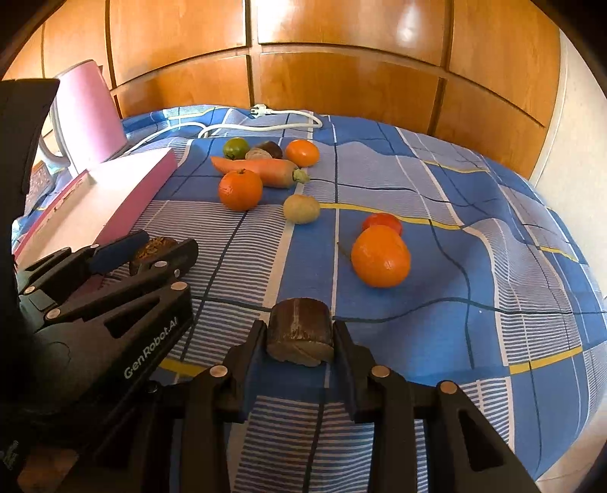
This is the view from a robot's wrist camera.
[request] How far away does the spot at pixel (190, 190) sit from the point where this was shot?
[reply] 0.23 meters.
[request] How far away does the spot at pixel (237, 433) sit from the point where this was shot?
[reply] 0.09 meters.
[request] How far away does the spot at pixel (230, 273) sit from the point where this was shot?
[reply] 0.15 meters.
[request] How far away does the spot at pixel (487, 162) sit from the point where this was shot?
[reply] 0.34 meters.
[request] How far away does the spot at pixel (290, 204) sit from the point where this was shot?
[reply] 0.18 meters.
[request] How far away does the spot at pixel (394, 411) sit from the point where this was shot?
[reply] 0.06 meters.
